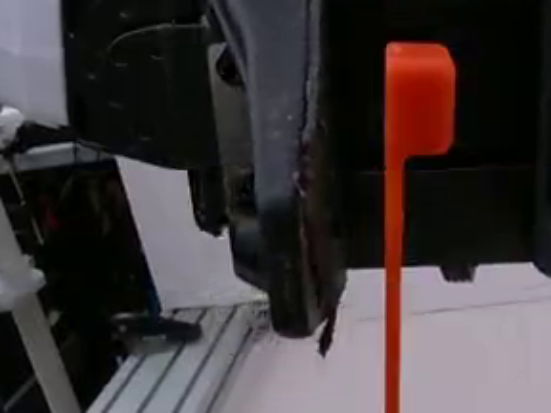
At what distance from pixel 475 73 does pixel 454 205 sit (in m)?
0.025

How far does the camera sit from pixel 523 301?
0.826 m

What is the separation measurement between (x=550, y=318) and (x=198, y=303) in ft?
1.357

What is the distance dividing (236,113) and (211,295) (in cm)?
79.4

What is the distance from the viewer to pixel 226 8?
0.345 ft

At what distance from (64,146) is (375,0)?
5.818ft

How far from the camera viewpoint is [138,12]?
0.759 feet

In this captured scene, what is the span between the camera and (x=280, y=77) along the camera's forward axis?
8.5 cm

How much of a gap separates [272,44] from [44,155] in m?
1.815

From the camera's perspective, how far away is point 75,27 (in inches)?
9.53

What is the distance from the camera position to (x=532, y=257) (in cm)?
14.2

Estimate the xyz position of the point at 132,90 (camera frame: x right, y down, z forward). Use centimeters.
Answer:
(-4.2, -3.5, 23.6)

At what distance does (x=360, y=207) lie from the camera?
5.65 inches

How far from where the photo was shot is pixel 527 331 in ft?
2.522

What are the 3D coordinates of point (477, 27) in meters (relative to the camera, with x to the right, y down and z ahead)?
(0.036, -0.032, 0.131)

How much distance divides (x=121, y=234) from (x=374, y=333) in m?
1.206

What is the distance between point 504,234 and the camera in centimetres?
14.1

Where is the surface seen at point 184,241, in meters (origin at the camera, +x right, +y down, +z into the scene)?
(-0.102, 0.042, 0.897)
